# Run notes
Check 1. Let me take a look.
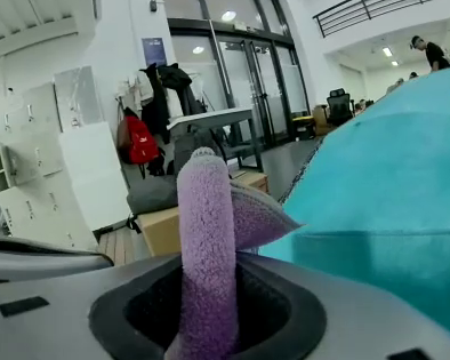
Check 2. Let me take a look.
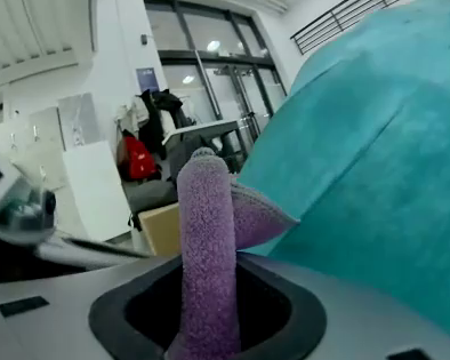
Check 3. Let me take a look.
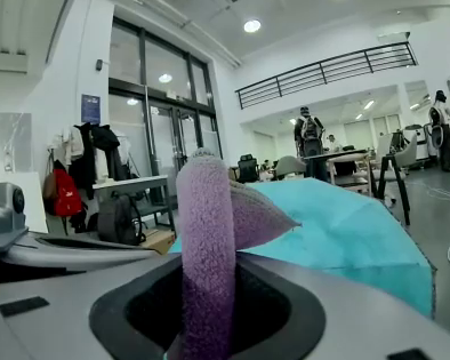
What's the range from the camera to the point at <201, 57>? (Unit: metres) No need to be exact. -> 4.7
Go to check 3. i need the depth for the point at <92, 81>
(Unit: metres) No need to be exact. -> 2.0
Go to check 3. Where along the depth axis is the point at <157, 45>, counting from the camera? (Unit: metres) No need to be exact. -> 3.5
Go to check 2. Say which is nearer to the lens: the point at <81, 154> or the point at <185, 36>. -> point at <81, 154>
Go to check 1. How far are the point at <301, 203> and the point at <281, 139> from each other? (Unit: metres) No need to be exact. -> 3.8
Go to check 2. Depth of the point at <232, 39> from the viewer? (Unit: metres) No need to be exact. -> 3.7
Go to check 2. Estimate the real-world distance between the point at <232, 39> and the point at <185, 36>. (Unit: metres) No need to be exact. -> 1.4
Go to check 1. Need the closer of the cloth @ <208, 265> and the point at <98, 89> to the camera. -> cloth @ <208, 265>
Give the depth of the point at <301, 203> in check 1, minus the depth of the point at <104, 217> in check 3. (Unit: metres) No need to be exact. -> -0.8
